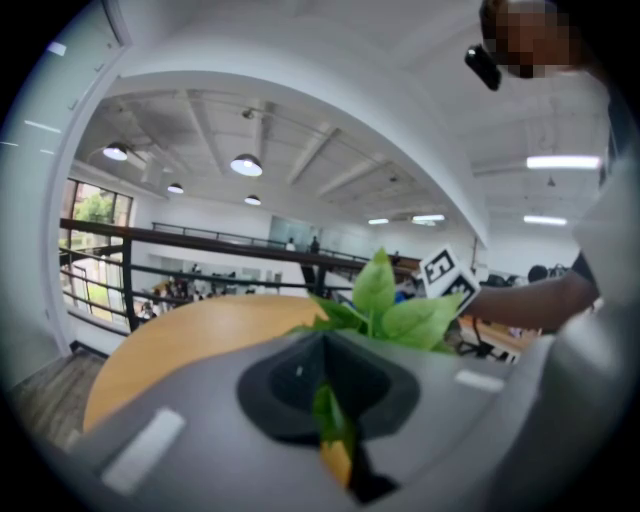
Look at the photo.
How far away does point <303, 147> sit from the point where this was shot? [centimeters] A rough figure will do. 357
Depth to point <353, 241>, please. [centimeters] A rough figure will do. 781
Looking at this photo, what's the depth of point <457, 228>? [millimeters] 4514
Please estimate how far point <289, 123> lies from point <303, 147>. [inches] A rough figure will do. 37
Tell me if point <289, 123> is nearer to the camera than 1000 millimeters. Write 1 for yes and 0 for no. 0
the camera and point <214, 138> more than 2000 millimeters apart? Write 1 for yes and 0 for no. 1
